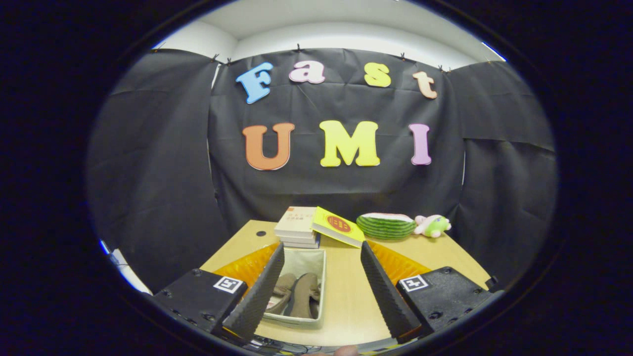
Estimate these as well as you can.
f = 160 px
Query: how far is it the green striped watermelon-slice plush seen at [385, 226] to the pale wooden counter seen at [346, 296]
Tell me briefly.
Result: Close to 411 mm.
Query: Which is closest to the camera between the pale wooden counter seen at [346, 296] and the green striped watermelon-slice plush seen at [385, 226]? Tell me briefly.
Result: The closer one is the pale wooden counter.
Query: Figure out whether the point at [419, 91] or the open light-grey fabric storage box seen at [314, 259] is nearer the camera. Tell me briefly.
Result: The closer one is the open light-grey fabric storage box seen at [314, 259].
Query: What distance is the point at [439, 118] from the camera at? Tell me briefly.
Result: Roughly 820 mm from the viewpoint.
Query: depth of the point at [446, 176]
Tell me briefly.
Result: Close to 897 mm.
